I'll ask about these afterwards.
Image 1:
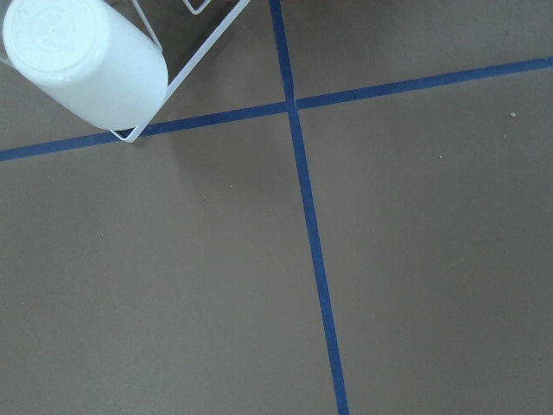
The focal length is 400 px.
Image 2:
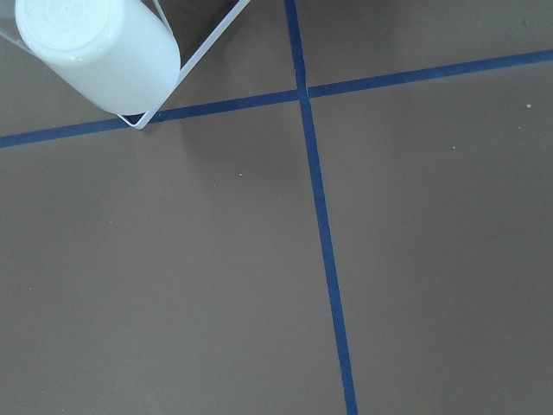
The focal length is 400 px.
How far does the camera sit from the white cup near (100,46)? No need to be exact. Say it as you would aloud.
twenty centimetres
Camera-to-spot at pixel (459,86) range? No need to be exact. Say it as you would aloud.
thirty-six centimetres
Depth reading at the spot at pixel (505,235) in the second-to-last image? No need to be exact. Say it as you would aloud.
thirty-six centimetres
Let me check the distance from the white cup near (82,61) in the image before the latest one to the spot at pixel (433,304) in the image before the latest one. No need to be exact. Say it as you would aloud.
thirty-three centimetres
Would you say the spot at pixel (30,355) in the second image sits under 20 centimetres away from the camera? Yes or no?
no
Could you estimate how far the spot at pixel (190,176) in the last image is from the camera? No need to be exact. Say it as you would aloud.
thirty-six centimetres
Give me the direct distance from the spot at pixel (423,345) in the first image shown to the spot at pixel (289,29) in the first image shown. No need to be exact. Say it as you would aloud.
thirty-one centimetres
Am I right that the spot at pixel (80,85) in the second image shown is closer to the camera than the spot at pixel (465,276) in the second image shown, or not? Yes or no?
yes
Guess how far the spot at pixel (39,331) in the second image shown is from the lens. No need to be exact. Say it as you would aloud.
thirty-seven centimetres
